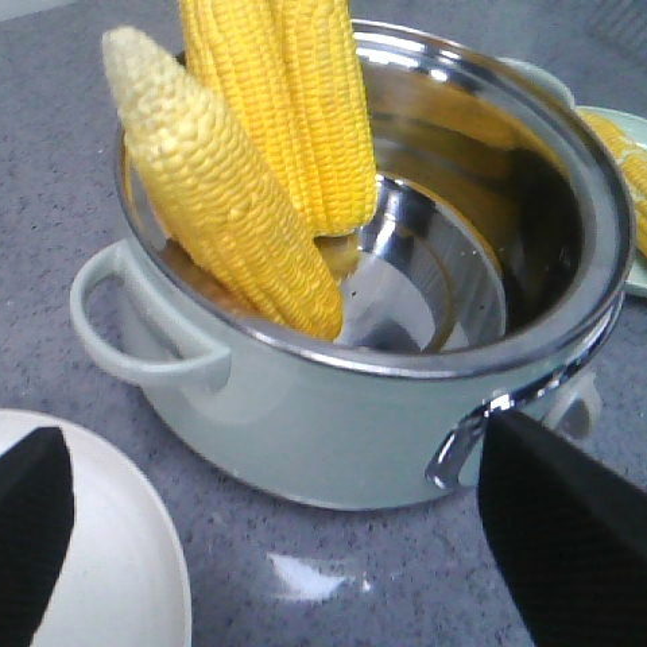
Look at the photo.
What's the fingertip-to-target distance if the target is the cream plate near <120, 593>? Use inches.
8.6 inches
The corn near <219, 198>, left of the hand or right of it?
Left
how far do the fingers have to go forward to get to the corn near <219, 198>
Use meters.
0.133 meters
